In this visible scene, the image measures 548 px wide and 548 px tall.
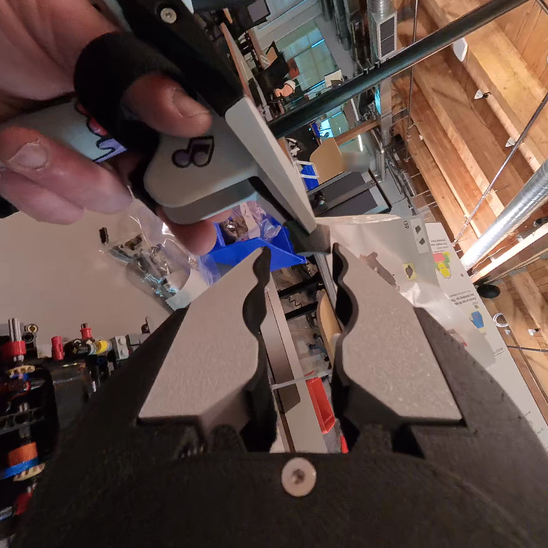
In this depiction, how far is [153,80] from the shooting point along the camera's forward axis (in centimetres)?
11.7

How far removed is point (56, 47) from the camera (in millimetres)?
119

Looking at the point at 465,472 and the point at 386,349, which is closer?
the point at 465,472

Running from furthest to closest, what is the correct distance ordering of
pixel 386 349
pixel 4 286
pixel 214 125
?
pixel 4 286 → pixel 214 125 → pixel 386 349

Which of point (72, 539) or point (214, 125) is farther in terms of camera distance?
point (214, 125)

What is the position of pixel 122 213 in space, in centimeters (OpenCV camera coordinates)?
(-16.7, -6.9, 34.9)

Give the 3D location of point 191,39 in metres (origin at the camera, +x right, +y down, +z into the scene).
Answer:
(-0.031, -0.091, 0.118)

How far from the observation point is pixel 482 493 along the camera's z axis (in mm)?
46

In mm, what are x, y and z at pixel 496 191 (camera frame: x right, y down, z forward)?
(3330, -1224, 3996)

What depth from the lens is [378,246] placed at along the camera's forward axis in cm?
39.8

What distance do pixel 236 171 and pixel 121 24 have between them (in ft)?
0.235

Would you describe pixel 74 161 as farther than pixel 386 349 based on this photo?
Yes

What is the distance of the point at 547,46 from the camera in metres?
2.668

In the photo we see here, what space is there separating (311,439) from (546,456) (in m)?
0.583

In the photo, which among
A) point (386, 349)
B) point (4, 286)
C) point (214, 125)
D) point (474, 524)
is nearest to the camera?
point (474, 524)

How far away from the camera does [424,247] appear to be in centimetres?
41.2

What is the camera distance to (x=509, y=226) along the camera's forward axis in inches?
126.35

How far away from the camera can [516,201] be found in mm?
2835

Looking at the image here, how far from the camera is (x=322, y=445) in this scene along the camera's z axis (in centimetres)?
59.6

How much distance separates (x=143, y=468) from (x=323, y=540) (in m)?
0.034

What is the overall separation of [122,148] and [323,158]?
2.164 m

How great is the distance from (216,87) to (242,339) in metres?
0.105

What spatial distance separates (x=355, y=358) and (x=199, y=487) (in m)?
0.044
